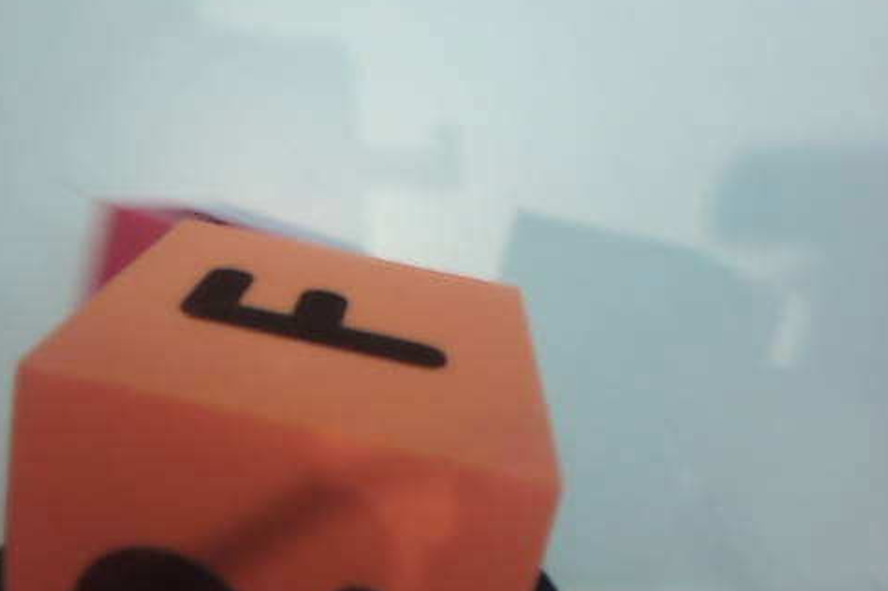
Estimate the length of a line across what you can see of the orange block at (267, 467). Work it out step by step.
True size ~ 5.2 cm
Opposite edges: (12, 415), (551, 526)
Apparent size = sqrt((551 - 12)**2 + (526 - 415)**2) = 550 px
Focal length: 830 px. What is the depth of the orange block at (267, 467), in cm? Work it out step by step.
Depth = focal length * true size / apparent size = 830 * 5.2 / 550 = 7.8 cm
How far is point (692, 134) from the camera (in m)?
0.234
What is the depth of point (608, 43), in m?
0.238
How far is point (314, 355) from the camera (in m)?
0.088
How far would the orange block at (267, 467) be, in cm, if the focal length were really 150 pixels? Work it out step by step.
Depth = focal length * true size / apparent size = 150 * 5.2 / 550 = 1.4 cm
